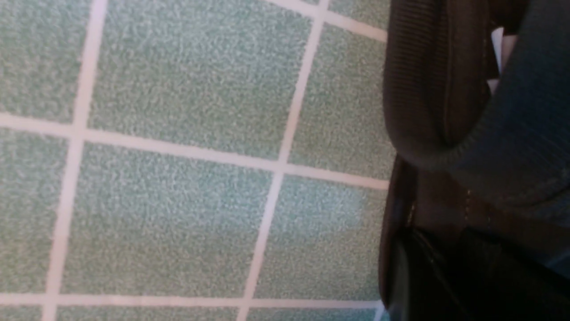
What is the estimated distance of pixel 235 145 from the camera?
103mm

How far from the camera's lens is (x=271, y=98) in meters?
0.104

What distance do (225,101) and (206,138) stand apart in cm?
1.0

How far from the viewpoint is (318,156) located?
11.3cm

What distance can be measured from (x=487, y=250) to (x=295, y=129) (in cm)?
5.7

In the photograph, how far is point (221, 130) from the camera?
0.329 feet

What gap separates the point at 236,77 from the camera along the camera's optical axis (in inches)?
3.91

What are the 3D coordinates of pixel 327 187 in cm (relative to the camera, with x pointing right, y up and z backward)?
(1.2, -0.6, -11.5)

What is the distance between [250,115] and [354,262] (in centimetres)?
5.6

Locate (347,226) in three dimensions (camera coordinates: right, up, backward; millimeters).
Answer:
(18, -18, -118)

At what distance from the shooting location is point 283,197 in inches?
4.41

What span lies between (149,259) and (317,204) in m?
0.047

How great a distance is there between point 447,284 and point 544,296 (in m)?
0.018

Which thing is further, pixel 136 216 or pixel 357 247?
pixel 357 247

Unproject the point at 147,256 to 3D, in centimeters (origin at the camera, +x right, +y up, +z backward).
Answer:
(-3.5, -2.3, -10.1)

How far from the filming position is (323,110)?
110 millimetres

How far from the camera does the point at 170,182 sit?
9.9 cm

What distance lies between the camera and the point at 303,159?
0.111 meters
